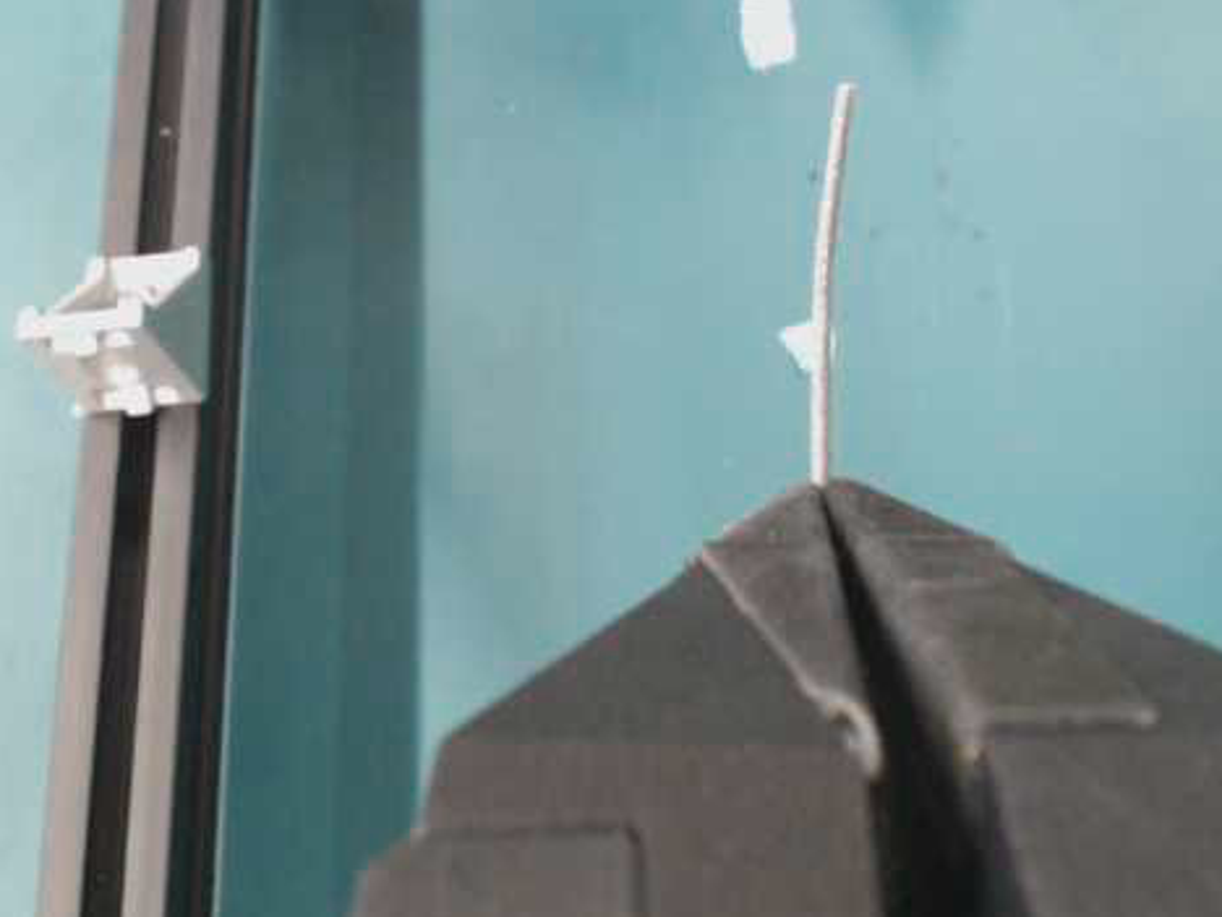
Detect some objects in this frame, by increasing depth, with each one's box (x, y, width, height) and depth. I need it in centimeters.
- white plastic clip: [16, 248, 193, 170], 25.4 cm
- white tape piece: [778, 321, 39, 53], 31.3 cm

